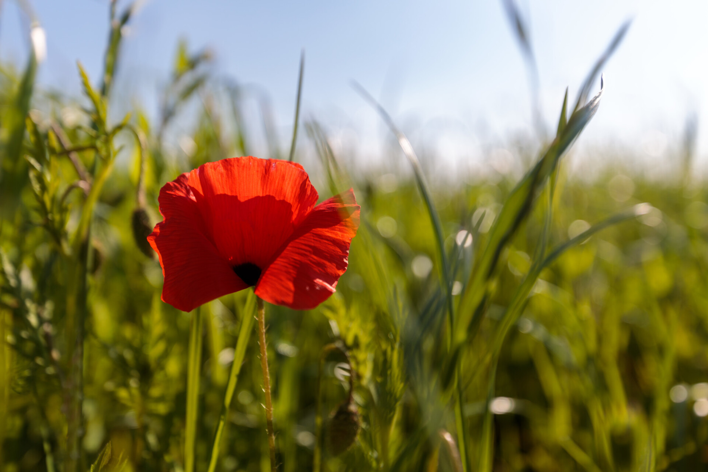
<question>distance camera the grass stalk at (297, 107)
Measure in cm. Format: JSON</question>
<answer>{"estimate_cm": 20.7}</answer>
<question>Depth to the curved grass blade at (514, 219), please. Measure in cm. Format: JSON</question>
<answer>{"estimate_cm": 20.4}</answer>
<question>Which is the more distant of the poppy petal at (188, 251) and the seed pod at (343, 427)? Format: JSON</question>
<answer>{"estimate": "seed pod"}</answer>
<question>What depth would a depth sensor at the camera report for the red poppy flower? Measure in cm. Format: JSON</question>
<answer>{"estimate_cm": 19.0}</answer>
<question>What's the depth of pixel (326, 256) in this frame? Measure in cm. Format: JSON</question>
<answer>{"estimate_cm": 17.9}</answer>
<question>Pixel (303, 244) is how far from the camera? Measure in cm. Format: JSON</question>
<answer>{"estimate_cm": 17.9}</answer>
